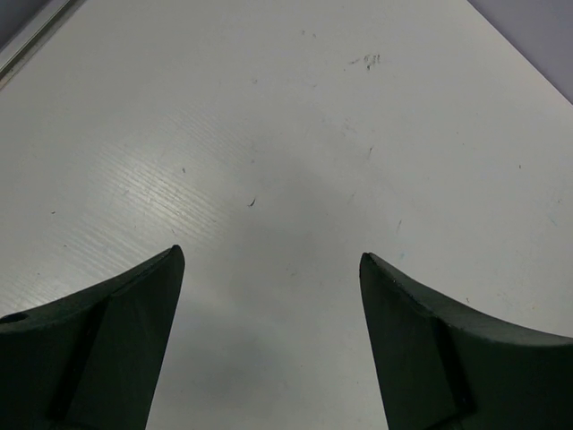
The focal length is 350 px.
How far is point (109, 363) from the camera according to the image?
0.089 metres

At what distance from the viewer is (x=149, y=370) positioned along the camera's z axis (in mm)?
114

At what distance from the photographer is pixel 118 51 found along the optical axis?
1.005 feet

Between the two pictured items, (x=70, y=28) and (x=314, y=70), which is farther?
(x=314, y=70)

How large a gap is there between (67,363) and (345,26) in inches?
16.04

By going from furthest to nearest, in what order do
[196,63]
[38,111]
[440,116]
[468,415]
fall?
[440,116] → [196,63] → [38,111] → [468,415]

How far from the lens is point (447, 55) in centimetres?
42.5

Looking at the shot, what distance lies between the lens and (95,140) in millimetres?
295

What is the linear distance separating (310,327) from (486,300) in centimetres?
22.6

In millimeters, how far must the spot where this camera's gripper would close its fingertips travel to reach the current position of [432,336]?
83

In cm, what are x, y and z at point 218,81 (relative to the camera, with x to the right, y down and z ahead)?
(-6.4, -12.9, 33.2)

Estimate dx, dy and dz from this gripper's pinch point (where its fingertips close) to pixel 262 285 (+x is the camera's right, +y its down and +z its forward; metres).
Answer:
(-0.015, 0.046, 0.180)

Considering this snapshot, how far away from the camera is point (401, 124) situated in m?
0.394

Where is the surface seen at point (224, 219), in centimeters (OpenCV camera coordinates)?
(-5.6, 0.2, 32.3)

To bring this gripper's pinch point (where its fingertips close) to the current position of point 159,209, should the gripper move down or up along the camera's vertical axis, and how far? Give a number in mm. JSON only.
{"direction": "up", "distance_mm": 25}

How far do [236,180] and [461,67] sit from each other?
32.1 cm

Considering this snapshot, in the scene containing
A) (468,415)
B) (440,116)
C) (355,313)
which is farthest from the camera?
(440,116)

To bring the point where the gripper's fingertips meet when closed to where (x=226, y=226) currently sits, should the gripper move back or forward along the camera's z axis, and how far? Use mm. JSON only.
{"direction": "forward", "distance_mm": 174}

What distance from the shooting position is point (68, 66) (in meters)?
0.293

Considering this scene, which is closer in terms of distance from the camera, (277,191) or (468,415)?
(468,415)

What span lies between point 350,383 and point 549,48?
48.8cm

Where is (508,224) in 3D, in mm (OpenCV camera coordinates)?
(278, 9, 432)

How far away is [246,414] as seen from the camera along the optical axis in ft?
1.031

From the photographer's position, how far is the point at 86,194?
0.949 feet

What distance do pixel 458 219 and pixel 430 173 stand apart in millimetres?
66

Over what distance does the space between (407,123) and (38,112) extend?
0.360 m
